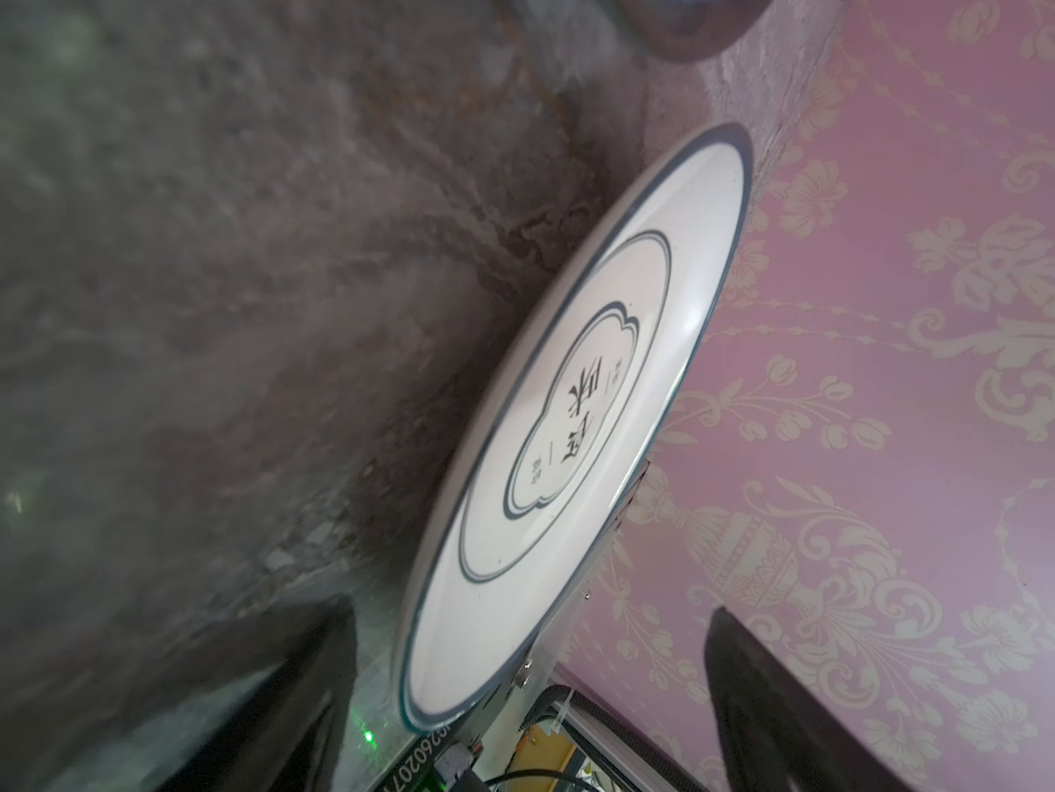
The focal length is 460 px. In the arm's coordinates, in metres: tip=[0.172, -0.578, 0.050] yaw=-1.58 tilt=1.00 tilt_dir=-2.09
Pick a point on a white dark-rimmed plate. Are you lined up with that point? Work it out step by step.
White dark-rimmed plate: at (587, 380)
Where the gripper would land, going straight down: (408, 538)
Offset right in the picture ≈ 0.068 m
Offset up in the picture ≈ -0.007 m (measured in the arm's xy plane; from this camera angle, the point appears above the landing spot)
Picture right, in the arm's axes = (cos(yaw), sin(yaw)) = (cos(-1.58), sin(-1.58)) = (-0.009, -1.000)
Picture up, in the arm's axes = (-sin(yaw), cos(yaw)) = (1.000, -0.009)
Move = offset right · picture right + offset up · picture up = 0.068 · (-0.009, -1.000) + (-0.007) · (1.000, -0.009) = (-0.008, -0.068) m
Goal = tip + move = (0.172, -0.578) + (-0.008, -0.068) = (0.164, -0.646) m
Distance to move = √((-0.008)² + (-0.068)²) = 0.068 m
Lined up (within 0.02 m)? 0.068 ≥ 0.02, so no
